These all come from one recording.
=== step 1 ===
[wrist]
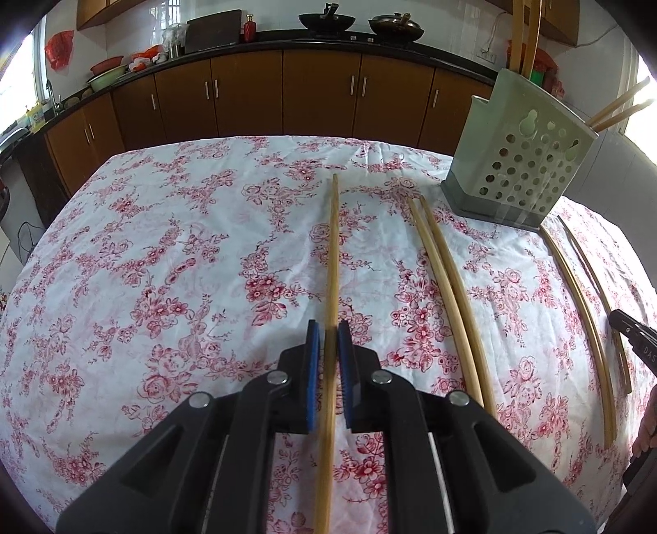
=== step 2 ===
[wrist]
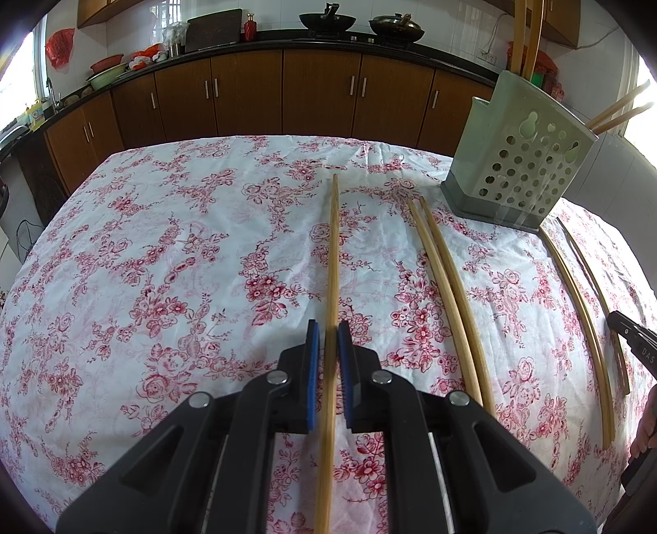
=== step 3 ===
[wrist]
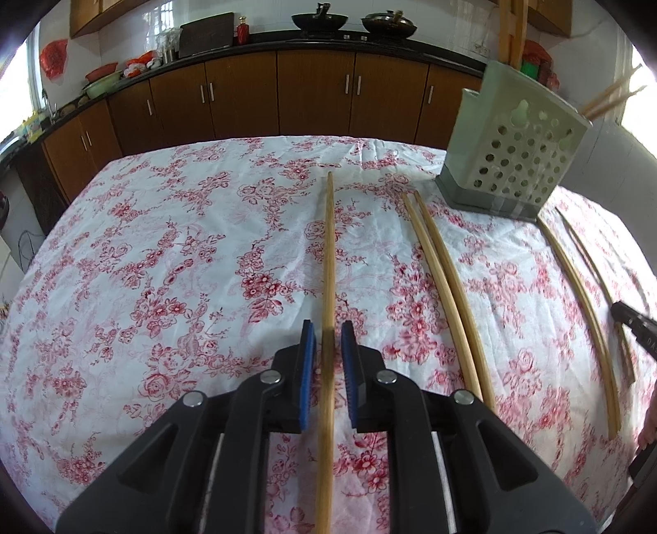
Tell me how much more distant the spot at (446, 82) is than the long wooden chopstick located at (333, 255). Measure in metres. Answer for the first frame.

Roughly 0.780 m

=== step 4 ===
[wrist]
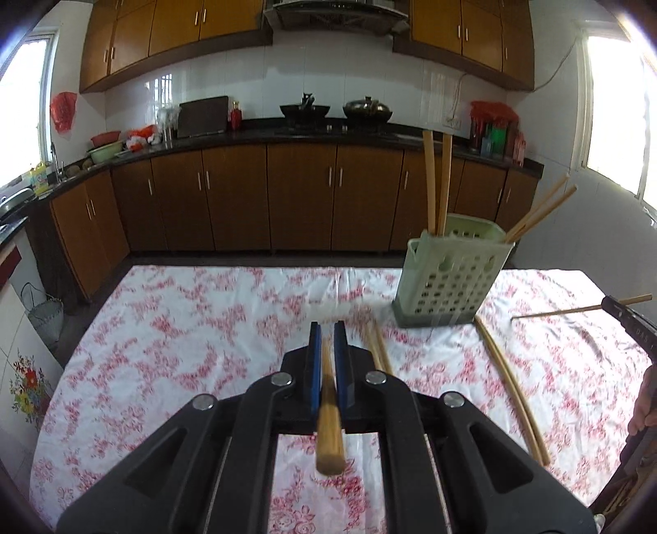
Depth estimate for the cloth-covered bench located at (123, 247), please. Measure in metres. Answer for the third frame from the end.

Roughly 0.157 m

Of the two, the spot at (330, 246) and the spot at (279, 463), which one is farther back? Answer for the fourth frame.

The spot at (330, 246)

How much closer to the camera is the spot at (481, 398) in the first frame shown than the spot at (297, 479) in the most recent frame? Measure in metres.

0.059 m

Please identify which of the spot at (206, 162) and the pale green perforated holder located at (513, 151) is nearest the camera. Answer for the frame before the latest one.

The pale green perforated holder located at (513, 151)

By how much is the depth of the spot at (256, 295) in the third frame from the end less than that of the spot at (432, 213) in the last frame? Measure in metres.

0.083 m

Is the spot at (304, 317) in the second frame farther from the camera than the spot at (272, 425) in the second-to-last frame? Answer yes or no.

Yes

